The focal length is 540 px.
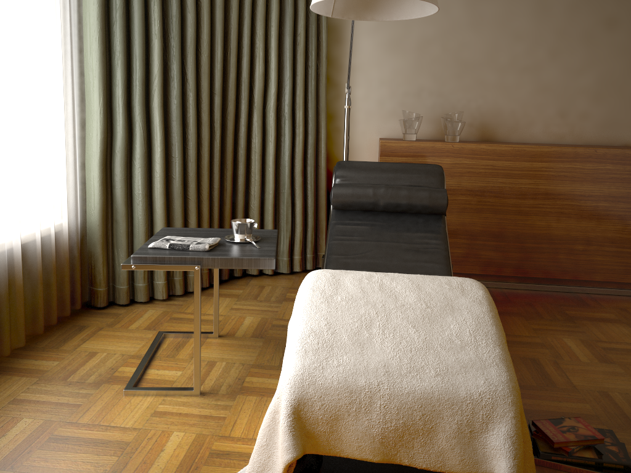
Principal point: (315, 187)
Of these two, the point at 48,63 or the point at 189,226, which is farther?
the point at 189,226

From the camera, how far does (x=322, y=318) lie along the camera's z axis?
1588 mm

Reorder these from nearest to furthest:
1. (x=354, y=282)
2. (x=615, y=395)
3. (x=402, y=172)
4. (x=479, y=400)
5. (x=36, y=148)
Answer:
(x=479, y=400) < (x=354, y=282) < (x=615, y=395) < (x=36, y=148) < (x=402, y=172)

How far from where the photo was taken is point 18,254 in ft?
7.32

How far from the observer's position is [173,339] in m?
2.49

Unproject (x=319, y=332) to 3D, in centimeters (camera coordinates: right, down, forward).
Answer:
(1, 41, 154)

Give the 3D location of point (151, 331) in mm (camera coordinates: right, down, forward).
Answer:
(-773, 681, 2571)

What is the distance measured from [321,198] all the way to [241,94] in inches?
34.6

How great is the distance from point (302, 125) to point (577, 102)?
6.04 feet

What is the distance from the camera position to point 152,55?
9.23ft

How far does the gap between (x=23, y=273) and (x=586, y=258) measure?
10.1ft

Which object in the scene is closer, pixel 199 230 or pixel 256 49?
pixel 199 230

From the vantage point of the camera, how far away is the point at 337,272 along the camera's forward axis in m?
1.84

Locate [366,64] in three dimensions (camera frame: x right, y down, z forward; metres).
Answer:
(0.35, -0.84, 3.74)

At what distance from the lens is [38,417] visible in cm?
183

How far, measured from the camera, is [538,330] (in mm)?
2734

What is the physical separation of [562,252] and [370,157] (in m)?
1.37

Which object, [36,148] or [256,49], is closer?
[36,148]

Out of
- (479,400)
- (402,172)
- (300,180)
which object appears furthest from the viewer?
(300,180)

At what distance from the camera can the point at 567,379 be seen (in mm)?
2217

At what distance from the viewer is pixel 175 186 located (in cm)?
296

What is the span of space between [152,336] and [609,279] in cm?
267

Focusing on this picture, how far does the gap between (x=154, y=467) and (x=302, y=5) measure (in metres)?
2.68
